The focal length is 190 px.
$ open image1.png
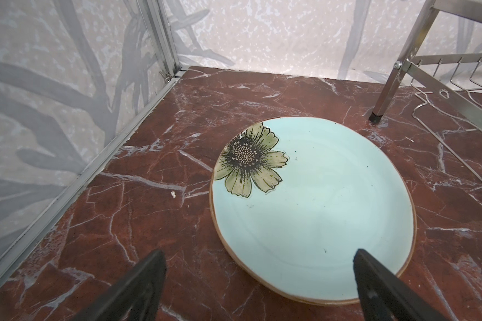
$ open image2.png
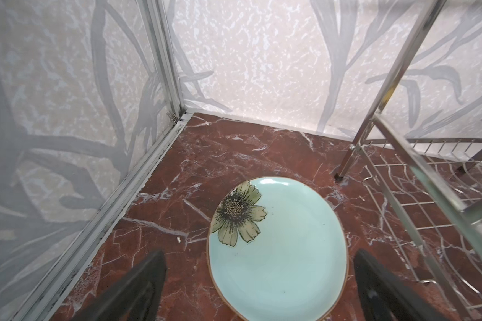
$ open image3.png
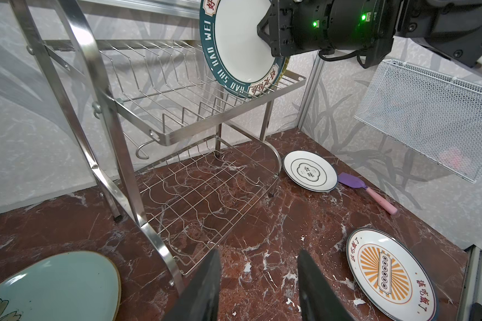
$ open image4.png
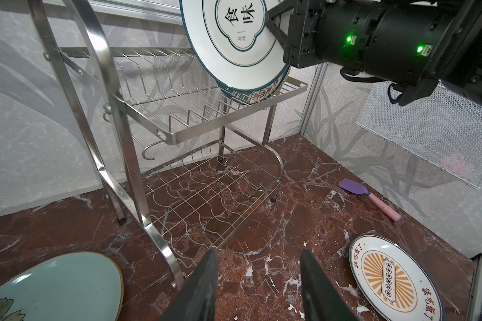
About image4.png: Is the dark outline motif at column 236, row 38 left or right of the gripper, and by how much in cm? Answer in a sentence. That's 3.8 cm to the left.
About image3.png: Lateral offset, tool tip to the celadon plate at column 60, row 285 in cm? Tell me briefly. 33.7 cm to the left.
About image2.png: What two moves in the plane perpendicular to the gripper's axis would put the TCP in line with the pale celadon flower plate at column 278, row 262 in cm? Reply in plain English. Needs 2.5 cm to the right and 15.4 cm down to point at the pale celadon flower plate at column 278, row 262.
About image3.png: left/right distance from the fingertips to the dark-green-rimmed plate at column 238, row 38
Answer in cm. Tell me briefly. 3.4 cm to the left, roughly.
